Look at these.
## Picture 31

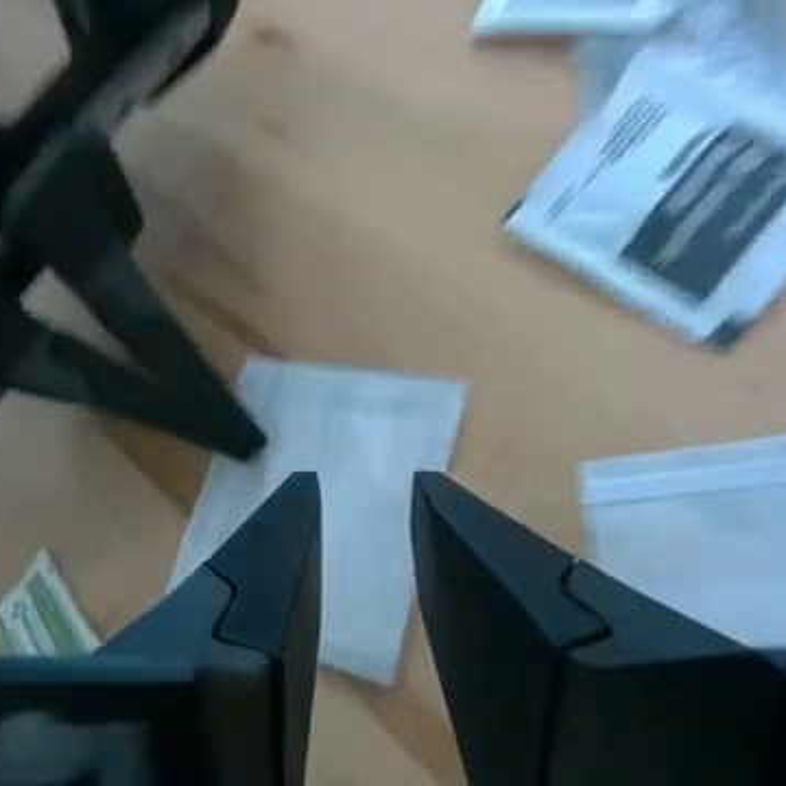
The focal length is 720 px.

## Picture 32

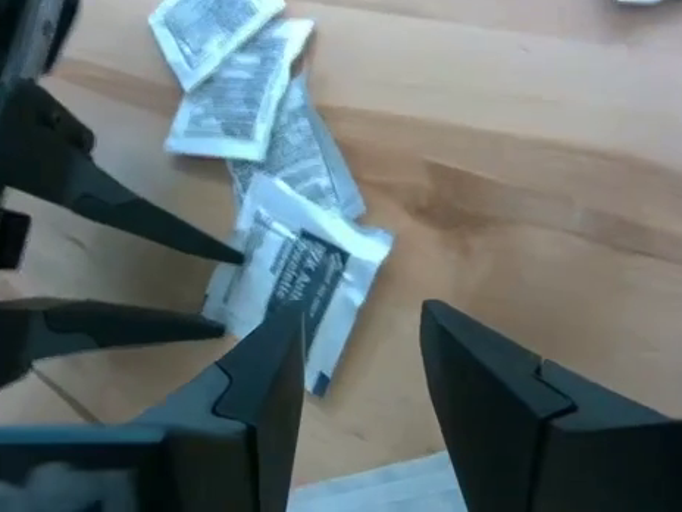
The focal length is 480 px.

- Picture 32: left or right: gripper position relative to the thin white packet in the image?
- right
